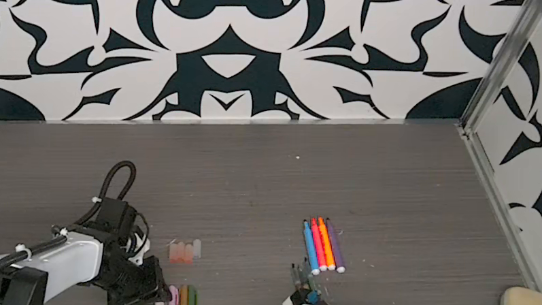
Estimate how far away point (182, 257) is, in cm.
99.4
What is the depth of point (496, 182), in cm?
118.9
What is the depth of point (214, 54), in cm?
113.3
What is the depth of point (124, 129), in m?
1.27
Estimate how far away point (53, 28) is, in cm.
108.4
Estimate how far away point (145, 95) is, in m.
1.22
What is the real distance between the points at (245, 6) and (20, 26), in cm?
46.9
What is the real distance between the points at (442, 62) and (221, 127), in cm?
51.7
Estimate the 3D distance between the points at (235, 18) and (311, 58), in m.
0.20
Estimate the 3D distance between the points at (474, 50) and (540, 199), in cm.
34.6
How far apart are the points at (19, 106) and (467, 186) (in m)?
1.04
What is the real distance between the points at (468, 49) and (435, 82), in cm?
10.0
